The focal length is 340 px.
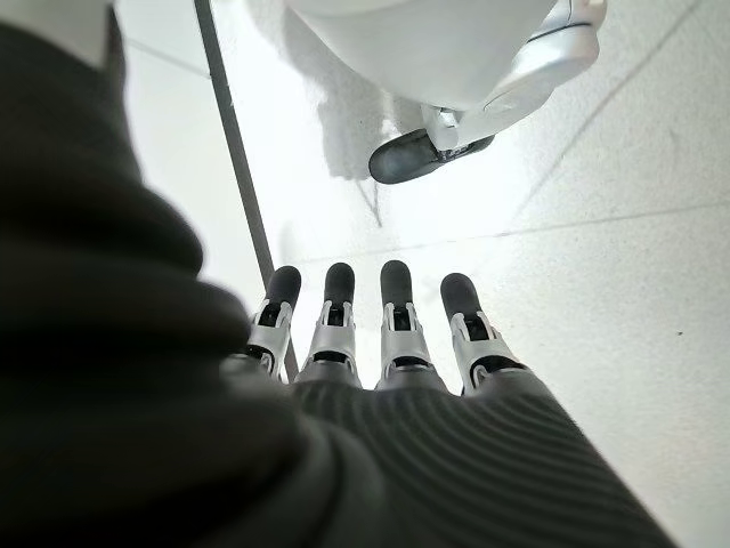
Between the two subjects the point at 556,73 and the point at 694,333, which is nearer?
the point at 556,73

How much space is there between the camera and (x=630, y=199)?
0.48 meters

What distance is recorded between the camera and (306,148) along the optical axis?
54.8 centimetres

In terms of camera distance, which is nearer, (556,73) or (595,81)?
(556,73)

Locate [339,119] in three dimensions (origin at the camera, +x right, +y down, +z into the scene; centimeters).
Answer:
(0.6, -24.7, 52.6)

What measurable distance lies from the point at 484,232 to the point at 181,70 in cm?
47.3

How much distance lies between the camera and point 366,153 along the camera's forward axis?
0.53 meters

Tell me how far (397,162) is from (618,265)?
1.203 feet

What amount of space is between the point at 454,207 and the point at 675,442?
1.793 feet

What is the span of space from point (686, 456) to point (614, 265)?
1.213ft

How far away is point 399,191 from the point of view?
0.54 meters

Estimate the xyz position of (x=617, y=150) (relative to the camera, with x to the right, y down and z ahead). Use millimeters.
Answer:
(394, -178, 466)

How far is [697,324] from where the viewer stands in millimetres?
498

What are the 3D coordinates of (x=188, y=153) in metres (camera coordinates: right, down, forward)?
(-0.180, -0.152, 0.413)

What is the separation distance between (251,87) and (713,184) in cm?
68.2

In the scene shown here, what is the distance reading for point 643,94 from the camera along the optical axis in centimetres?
44.1

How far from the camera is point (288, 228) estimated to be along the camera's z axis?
588mm

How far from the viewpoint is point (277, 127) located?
54.7 cm

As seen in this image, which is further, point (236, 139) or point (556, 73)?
point (236, 139)

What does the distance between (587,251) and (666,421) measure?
1.069 feet

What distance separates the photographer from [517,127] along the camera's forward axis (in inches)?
19.07
